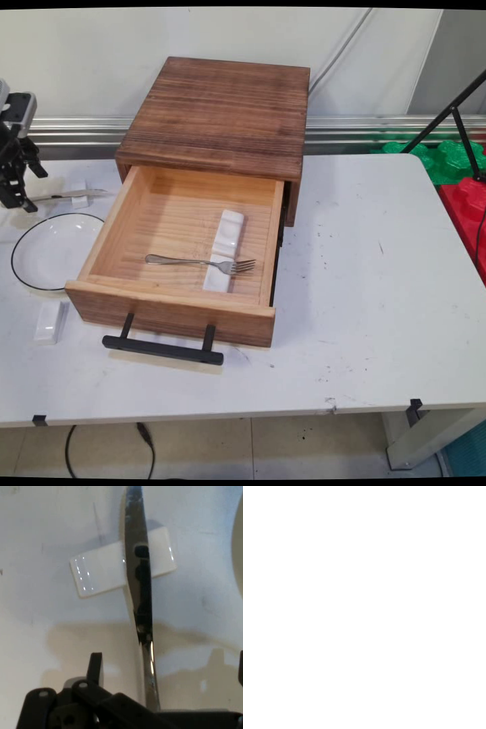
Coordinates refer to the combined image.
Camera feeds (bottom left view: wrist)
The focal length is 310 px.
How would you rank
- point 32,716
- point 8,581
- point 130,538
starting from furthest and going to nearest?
point 8,581 → point 130,538 → point 32,716

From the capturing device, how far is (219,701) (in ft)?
0.756

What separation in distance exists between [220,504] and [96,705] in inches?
6.75

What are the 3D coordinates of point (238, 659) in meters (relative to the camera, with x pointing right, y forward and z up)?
(0.085, 0.227, -0.038)

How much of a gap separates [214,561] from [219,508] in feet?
0.120

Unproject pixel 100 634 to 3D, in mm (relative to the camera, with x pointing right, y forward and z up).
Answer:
(-16, 237, -21)

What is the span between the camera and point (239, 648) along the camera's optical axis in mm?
226

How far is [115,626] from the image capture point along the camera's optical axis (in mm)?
235

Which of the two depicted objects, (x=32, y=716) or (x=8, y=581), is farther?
(x=8, y=581)

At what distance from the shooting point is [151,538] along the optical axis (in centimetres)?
21.8

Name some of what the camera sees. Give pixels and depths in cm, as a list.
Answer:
- knife (140, 587): 21.7 cm

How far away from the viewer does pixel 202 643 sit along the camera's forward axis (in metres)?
0.229

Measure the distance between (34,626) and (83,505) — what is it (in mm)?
101

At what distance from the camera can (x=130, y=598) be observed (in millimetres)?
232

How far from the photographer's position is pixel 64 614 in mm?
239

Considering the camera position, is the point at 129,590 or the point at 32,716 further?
the point at 129,590

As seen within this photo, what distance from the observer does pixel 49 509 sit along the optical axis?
0.765ft

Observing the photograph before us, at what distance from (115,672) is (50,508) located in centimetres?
13.5
